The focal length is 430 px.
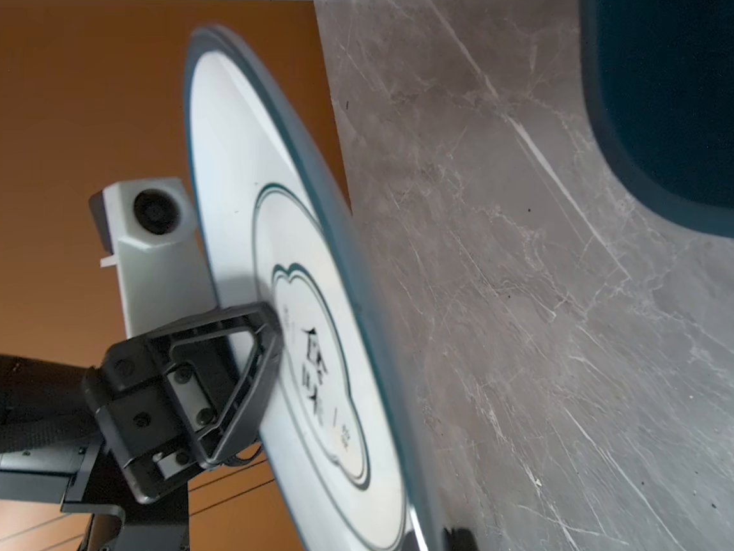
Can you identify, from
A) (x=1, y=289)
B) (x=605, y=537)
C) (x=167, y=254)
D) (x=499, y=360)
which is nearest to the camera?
(x=167, y=254)

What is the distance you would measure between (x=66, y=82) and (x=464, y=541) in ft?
2.275

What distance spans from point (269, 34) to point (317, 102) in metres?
0.099

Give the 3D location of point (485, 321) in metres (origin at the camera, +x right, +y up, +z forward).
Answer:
(0.106, -0.038, 0.370)

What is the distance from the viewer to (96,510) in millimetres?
274

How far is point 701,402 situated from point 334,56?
0.563 meters

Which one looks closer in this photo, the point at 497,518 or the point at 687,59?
the point at 687,59

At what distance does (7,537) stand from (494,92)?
79.0 cm

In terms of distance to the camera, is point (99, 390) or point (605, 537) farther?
point (605, 537)

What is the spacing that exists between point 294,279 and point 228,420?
0.088 m

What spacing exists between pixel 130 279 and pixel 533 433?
295 mm

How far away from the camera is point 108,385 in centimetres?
21.3

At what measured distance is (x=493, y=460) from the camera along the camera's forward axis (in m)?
0.404

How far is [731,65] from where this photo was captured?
0.138m

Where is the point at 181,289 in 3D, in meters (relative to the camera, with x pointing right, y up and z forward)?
(-0.094, -0.008, 0.246)

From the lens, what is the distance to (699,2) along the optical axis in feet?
0.452

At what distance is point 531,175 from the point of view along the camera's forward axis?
10.87 inches

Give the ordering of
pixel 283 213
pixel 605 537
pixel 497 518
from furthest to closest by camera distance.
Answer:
pixel 497 518
pixel 605 537
pixel 283 213

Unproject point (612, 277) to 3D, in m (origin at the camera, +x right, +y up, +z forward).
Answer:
(0.141, -0.001, 0.227)

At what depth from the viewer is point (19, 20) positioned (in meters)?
0.586

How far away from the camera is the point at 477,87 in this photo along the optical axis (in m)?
0.315

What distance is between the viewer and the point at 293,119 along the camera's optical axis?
9.4 centimetres

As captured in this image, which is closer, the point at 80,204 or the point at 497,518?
the point at 497,518
